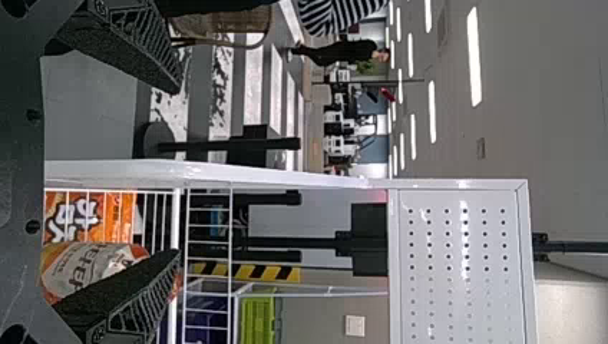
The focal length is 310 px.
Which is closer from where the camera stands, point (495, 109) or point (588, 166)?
point (588, 166)

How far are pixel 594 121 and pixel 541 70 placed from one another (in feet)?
2.522

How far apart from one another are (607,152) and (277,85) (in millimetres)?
3727

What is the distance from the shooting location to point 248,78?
3.464 metres

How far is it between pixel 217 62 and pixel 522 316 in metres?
2.778

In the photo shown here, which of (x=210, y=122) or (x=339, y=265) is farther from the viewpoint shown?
(x=210, y=122)

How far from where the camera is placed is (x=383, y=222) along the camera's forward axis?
1419mm

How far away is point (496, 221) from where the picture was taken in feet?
1.406

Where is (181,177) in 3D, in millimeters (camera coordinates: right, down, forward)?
(-106, 5, 267)

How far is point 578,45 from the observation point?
7.246 ft

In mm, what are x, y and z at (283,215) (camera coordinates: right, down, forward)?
(-142, 304, 2105)

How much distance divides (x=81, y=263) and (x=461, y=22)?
5365 millimetres

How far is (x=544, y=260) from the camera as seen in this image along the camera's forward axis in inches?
47.72

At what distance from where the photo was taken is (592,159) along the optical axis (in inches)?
80.24

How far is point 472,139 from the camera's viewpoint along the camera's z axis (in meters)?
3.992

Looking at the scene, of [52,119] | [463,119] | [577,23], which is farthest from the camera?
[463,119]

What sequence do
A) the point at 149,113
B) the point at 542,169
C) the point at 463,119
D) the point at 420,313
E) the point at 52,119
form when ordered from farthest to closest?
the point at 463,119 > the point at 542,169 > the point at 149,113 > the point at 52,119 > the point at 420,313

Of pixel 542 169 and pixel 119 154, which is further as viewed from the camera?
pixel 542 169

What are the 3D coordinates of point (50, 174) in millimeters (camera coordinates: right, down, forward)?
(-220, 3, 267)

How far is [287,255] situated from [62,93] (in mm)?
1266

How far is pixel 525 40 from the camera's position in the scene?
112.61 inches

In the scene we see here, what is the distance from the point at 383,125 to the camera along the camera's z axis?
7007 mm

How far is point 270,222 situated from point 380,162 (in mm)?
5248
